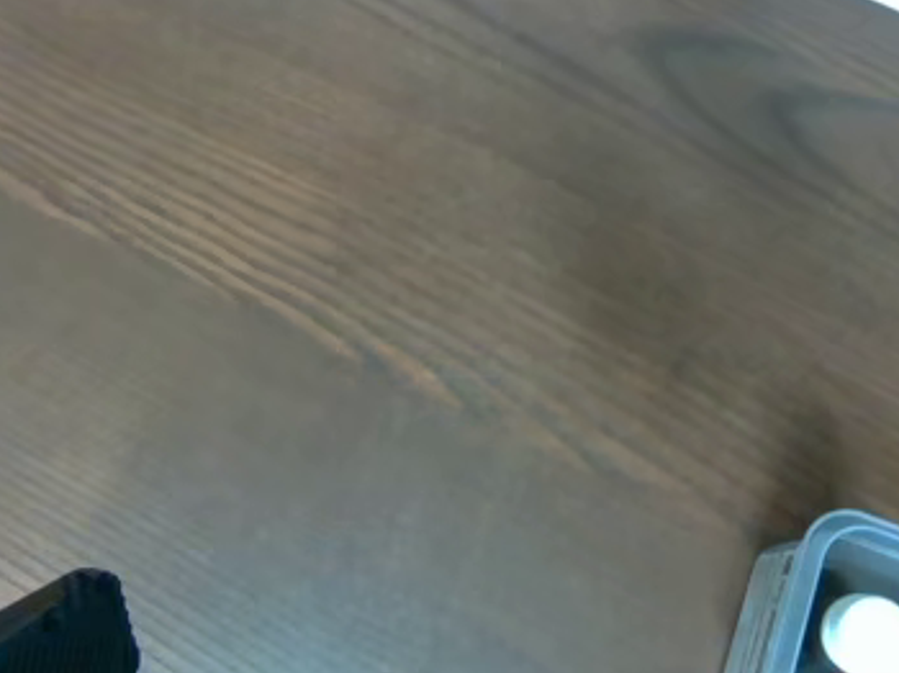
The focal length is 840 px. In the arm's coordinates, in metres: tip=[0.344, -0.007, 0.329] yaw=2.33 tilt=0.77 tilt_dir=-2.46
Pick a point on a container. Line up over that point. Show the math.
Container: at (856, 556)
Spot straight below the gripper: (451, 586)
Offset right in the picture ≈ 0.167 m
Offset up in the picture ≈ 0.014 m
Picture right, in the arm's axes = (cos(yaw), sin(yaw)) = (cos(2.33), sin(2.33)) = (-0.688, 0.725)
Picture up, in the arm's axes = (-sin(yaw), cos(yaw)) = (-0.725, -0.688)
Move = offset right × picture right + offset up × picture up = 0.167 × (-0.688, 0.725) + 0.014 × (-0.725, -0.688) = (-0.125, 0.111) m
Target = tip + move = (0.344, -0.007) + (-0.125, 0.111) = (0.219, 0.104) m
Length of the move = √((-0.125)² + 0.111²) = 0.167 m
Lined up to begin with (within 0.02 m)? 0.167 ≥ 0.02, so no
